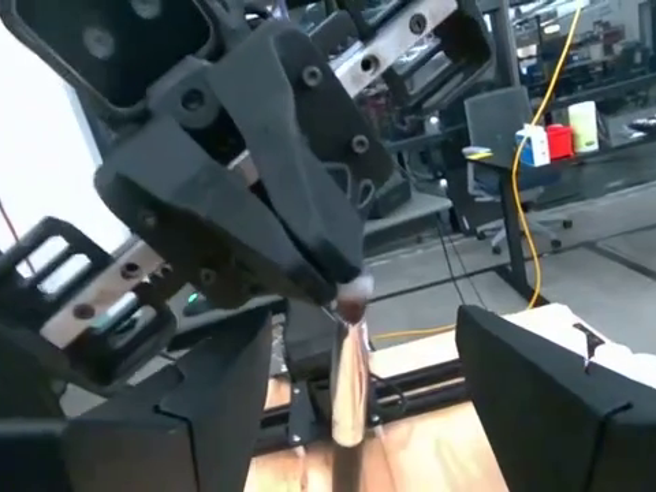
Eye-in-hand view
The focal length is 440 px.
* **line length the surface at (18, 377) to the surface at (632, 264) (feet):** 9.5
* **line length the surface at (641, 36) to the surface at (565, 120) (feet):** 6.7
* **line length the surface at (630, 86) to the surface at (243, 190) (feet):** 13.4
